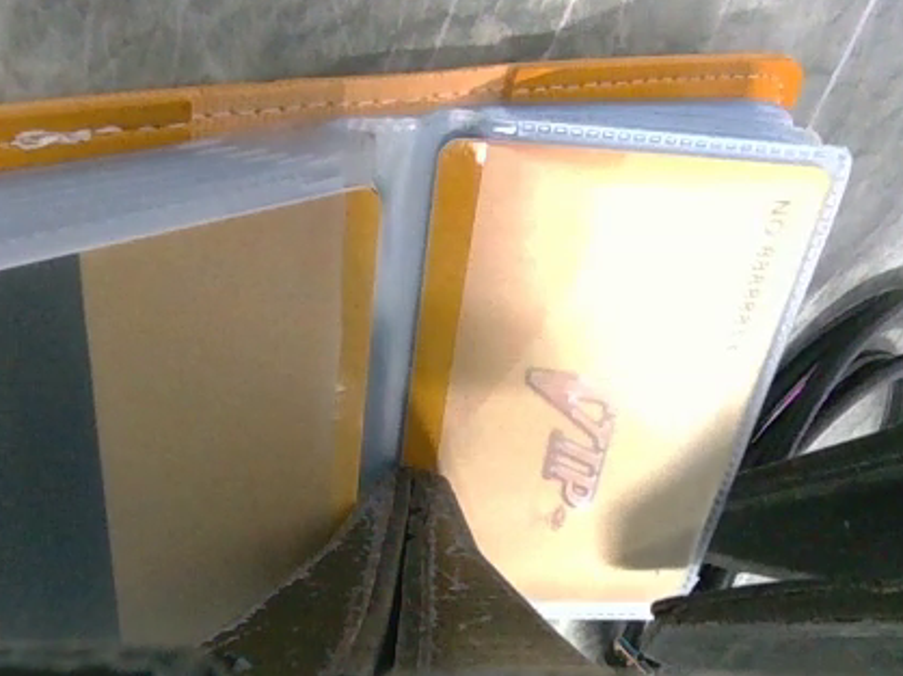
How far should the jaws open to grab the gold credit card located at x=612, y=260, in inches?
About 2.1 inches.
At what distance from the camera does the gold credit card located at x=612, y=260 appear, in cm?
About 12.8 centimetres.
